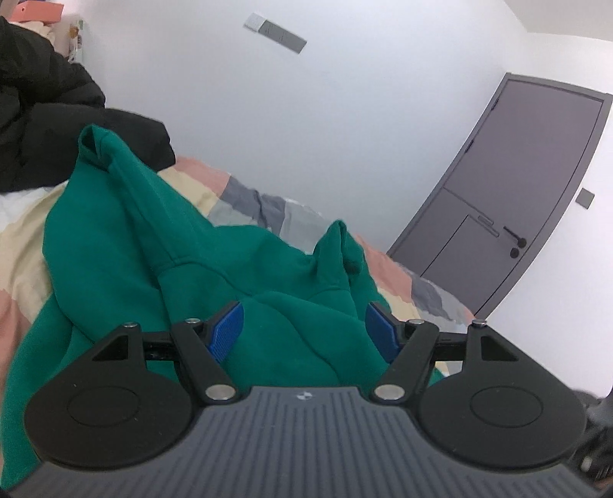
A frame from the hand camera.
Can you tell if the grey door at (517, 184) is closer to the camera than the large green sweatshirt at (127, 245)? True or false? false
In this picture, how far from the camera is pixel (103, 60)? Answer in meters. about 1.058 m
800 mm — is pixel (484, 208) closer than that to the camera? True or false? false
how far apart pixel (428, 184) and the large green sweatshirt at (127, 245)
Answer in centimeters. about 199.1 cm
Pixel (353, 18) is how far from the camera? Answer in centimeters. about 124.4 cm
